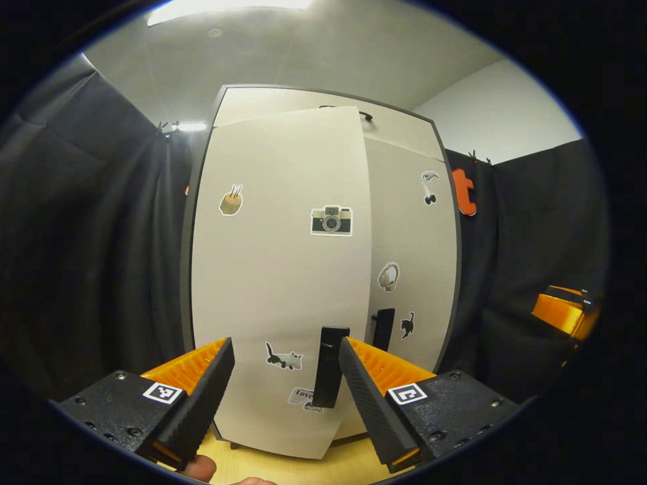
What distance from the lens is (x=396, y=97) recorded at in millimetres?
1514

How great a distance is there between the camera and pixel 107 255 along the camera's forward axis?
1.411 ft

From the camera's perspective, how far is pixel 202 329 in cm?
22.0

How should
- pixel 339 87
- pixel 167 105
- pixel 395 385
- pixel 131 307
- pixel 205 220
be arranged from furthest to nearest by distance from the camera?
1. pixel 339 87
2. pixel 167 105
3. pixel 131 307
4. pixel 205 220
5. pixel 395 385

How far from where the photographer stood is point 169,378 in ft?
0.209

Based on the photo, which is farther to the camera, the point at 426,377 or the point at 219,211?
the point at 219,211

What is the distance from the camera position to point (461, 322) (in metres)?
0.566

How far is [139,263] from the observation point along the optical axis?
1.976 ft

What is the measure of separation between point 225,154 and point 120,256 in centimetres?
66.2

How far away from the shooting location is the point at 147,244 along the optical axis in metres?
0.653

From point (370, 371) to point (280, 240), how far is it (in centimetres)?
18.2

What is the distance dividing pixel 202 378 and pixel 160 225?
0.883 m

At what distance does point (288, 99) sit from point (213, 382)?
50.5 centimetres

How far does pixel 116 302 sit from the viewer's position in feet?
1.503

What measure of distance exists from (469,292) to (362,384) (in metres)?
0.700

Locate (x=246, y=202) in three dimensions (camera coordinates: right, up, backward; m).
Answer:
(-0.093, 0.056, -0.245)

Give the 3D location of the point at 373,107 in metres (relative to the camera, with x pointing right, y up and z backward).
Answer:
(0.130, 0.354, -0.402)

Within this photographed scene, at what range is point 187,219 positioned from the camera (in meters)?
0.244

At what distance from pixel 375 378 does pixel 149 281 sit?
0.913 m

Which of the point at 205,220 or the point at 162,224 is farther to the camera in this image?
the point at 162,224

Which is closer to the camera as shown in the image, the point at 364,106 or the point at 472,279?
the point at 364,106

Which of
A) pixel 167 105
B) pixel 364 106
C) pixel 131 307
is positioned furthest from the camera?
pixel 167 105

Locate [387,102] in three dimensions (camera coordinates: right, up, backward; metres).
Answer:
(0.690, 1.523, -1.602)
